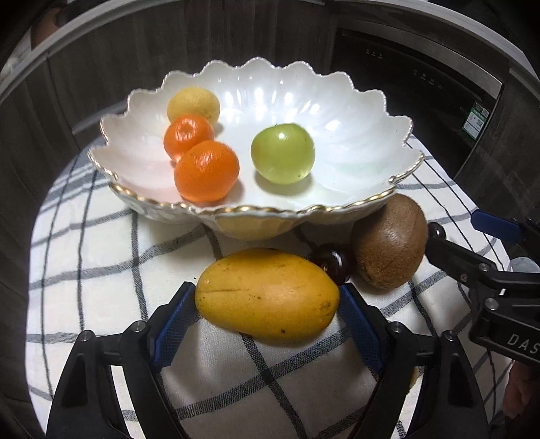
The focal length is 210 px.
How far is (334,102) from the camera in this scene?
21.3 cm

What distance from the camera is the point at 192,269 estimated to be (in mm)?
127

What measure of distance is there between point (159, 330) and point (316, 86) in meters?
0.29

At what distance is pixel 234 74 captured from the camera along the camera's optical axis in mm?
223

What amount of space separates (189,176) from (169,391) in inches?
5.18

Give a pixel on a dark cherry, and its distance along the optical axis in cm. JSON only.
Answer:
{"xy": [334, 264], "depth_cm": 11.1}

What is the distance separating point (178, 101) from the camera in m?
0.16

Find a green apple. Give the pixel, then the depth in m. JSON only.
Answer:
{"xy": [282, 153], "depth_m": 0.131}

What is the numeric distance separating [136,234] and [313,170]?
0.16 meters

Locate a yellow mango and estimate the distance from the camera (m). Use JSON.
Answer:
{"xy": [267, 295], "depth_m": 0.089}

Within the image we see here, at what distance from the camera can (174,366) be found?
91 mm

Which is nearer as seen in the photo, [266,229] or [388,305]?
[266,229]

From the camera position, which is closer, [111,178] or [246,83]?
[111,178]

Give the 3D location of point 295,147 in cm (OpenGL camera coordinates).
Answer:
(1.9, 5.5, -13.2)

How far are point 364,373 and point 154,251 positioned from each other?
0.526 ft

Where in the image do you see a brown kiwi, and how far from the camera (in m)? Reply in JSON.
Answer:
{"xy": [389, 241], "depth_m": 0.097}

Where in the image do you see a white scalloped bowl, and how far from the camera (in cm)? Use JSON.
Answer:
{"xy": [355, 111], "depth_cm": 19.6}

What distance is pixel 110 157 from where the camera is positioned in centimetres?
11.2

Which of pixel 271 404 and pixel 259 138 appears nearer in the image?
pixel 271 404

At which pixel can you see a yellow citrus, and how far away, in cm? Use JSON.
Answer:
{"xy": [193, 104], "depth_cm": 16.2}

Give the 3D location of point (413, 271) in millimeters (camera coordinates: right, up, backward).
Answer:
(87, -25, -100)

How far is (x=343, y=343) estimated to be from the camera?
0.10 m

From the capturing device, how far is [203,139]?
0.15 meters
